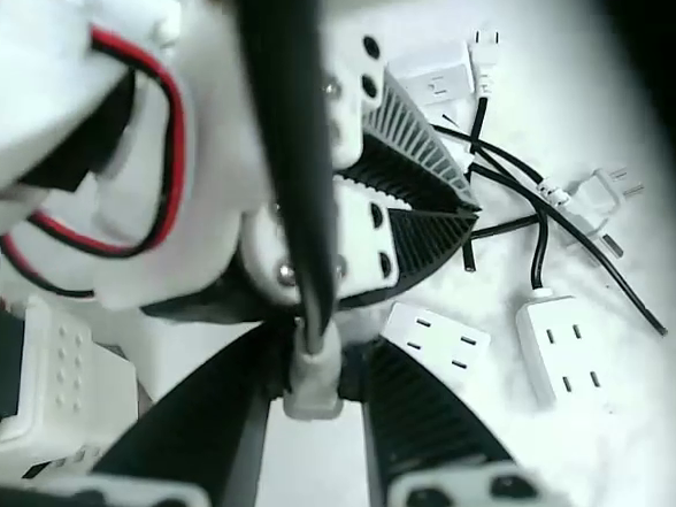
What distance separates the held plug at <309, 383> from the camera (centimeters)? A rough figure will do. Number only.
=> 12
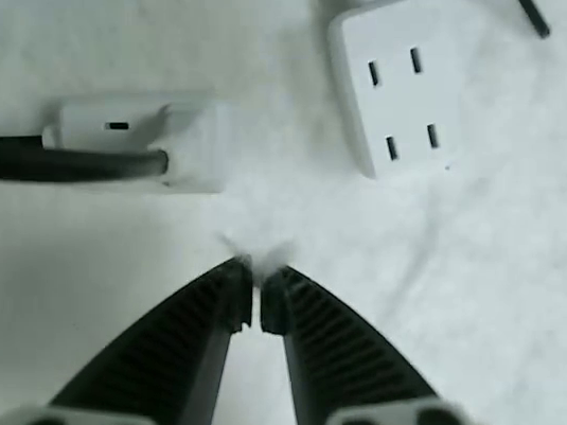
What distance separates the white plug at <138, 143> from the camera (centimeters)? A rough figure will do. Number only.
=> 16
